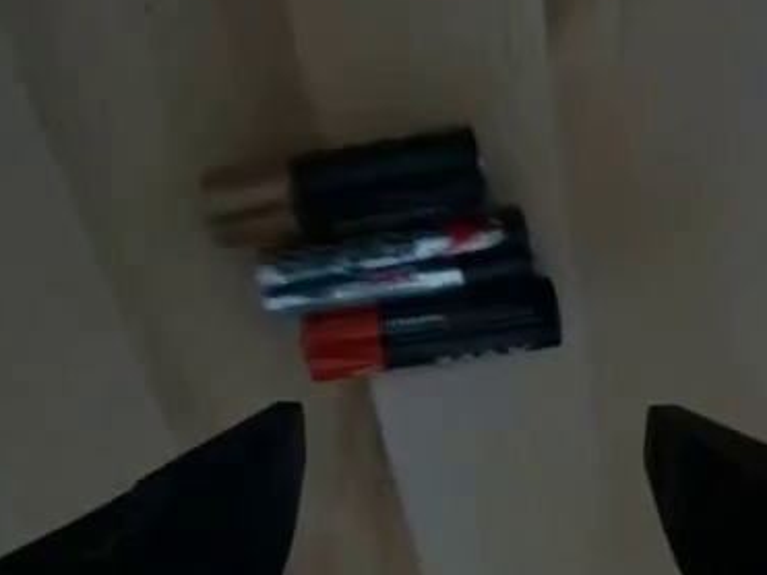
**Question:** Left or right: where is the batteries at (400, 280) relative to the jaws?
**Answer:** left

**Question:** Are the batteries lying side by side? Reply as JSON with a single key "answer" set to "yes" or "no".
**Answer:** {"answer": "yes"}

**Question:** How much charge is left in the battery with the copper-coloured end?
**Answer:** The photo can't show how much charge that battery has left.

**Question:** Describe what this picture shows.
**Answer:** In a dim view, three batteries, one with a copper-coloured end, one silvery and dark, and one with a red end, lie next to each other on a pale wood-like surface, with dark gripper fingers at the lower left and right.

